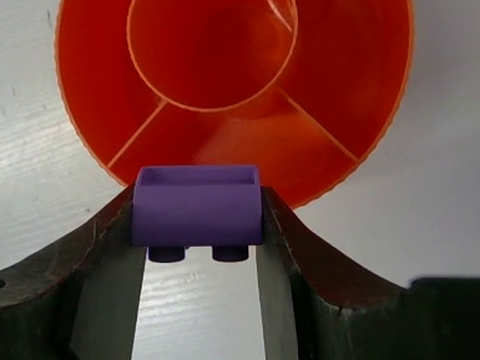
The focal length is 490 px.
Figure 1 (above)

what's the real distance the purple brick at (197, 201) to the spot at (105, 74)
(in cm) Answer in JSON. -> {"answer_cm": 13.4}
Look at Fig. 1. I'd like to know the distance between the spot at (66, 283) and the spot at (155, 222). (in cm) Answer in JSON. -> {"answer_cm": 4.5}
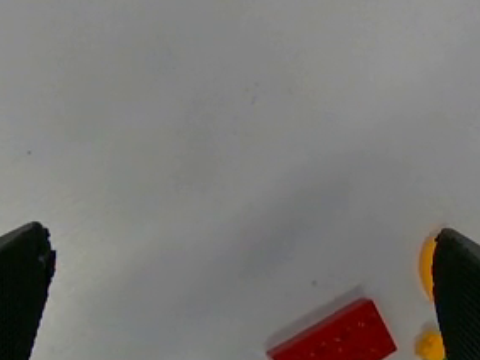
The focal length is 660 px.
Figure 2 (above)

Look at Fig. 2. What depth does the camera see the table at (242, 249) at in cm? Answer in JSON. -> {"answer_cm": 37.3}
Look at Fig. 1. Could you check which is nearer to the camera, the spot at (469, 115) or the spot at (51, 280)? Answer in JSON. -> {"answer": "spot at (51, 280)"}
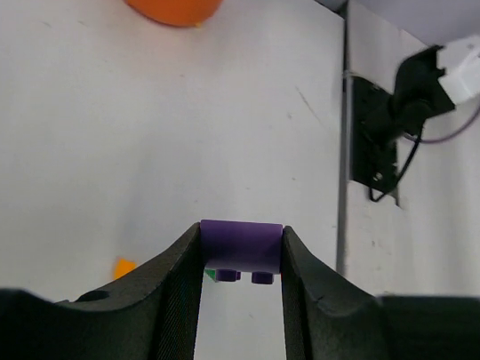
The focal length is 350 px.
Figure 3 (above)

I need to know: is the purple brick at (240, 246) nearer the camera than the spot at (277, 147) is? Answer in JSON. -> {"answer": true}
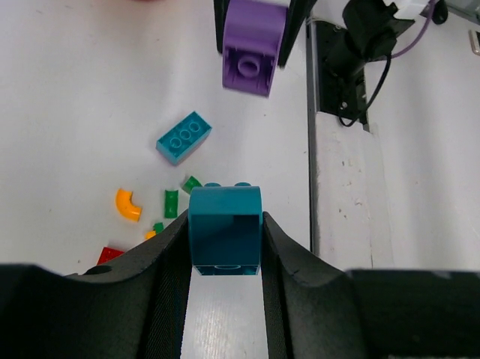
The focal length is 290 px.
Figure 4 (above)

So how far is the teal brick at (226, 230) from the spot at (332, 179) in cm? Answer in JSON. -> {"answer_cm": 35.2}
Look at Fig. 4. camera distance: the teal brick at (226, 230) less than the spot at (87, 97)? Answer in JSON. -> {"answer": true}
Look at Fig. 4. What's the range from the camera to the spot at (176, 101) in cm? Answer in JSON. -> {"answer_cm": 40.6}
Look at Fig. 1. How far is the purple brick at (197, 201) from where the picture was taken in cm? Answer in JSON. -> {"answer_cm": 12.3}
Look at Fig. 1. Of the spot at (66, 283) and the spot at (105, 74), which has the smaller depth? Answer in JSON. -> {"answer": "spot at (66, 283)"}
